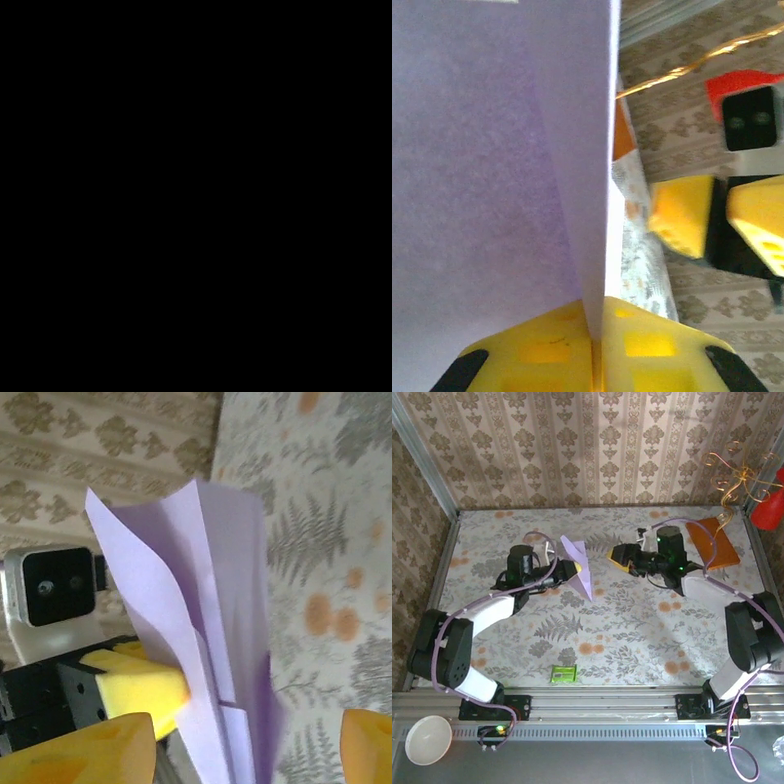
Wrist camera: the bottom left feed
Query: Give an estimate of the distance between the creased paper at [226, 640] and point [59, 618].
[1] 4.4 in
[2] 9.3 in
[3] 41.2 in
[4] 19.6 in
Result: [1] 4.4 in
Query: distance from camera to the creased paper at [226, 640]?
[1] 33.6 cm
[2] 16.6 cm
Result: [2] 16.6 cm
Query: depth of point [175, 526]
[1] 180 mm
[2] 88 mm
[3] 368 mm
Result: [1] 180 mm
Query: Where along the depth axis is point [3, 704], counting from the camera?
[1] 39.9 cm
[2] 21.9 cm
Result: [2] 21.9 cm
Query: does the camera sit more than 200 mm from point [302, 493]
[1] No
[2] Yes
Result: [2] Yes
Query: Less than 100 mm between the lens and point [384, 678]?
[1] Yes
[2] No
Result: [2] No
